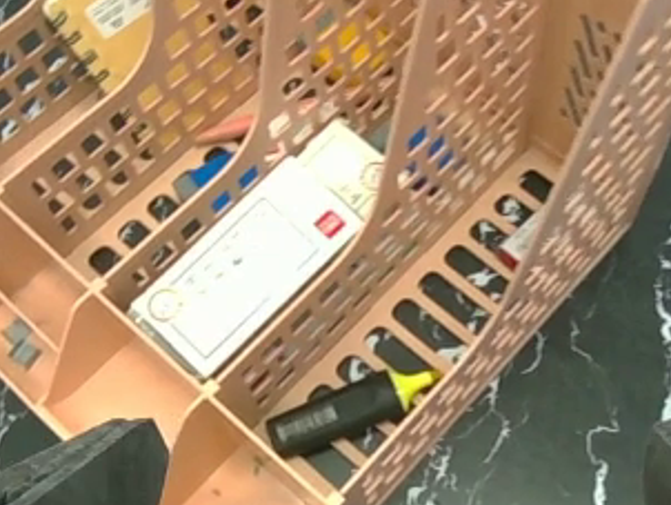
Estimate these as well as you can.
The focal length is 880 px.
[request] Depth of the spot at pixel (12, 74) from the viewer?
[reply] 54.5 cm
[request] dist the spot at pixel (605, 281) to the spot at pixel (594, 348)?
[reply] 4.4 cm
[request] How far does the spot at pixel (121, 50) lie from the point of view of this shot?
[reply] 54.5 cm
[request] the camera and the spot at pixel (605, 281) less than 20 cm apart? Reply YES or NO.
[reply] NO
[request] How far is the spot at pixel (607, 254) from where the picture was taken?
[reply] 52.3 cm
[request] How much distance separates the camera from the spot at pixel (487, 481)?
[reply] 46.7 cm
